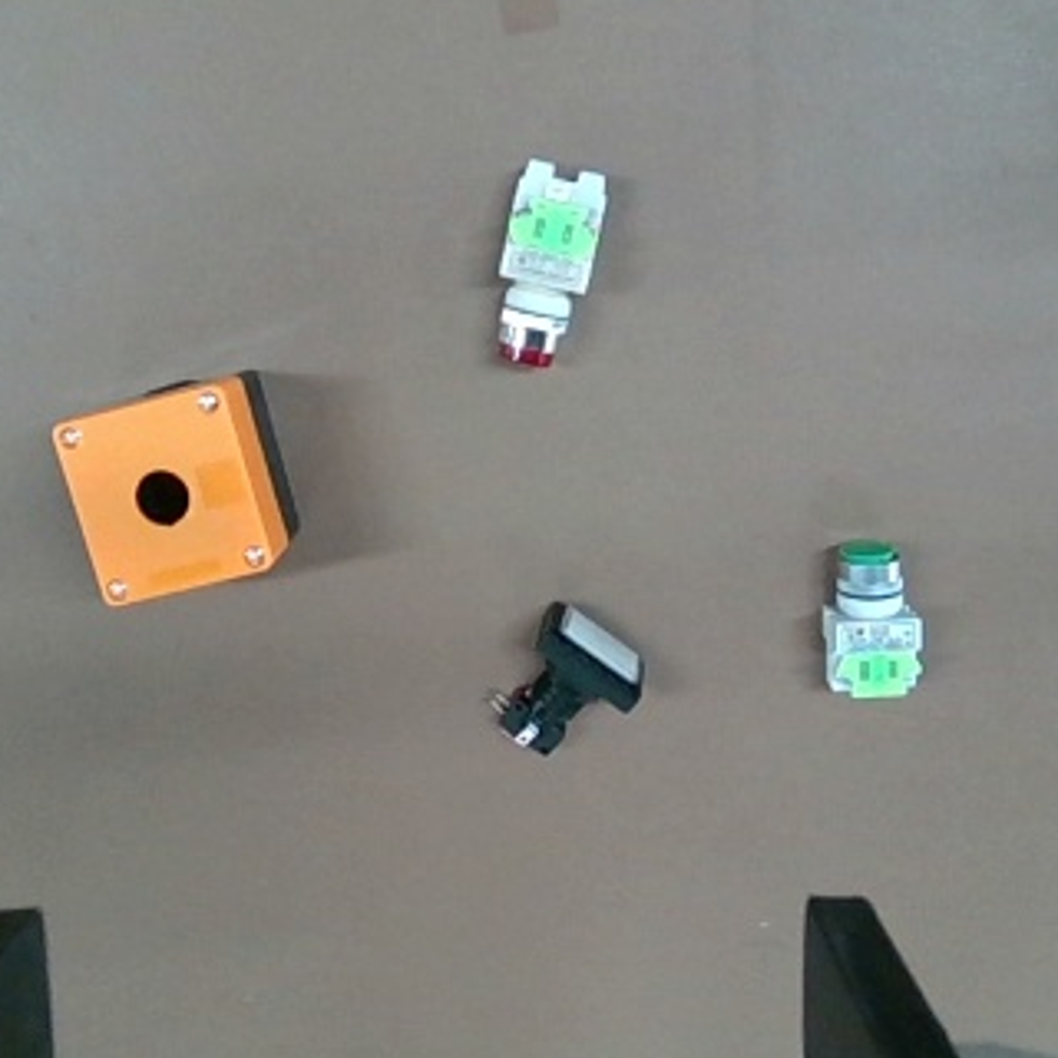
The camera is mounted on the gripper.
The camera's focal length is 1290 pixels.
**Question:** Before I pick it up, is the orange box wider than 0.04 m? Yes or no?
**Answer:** yes

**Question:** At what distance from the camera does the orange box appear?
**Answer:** roughly 0.517 m

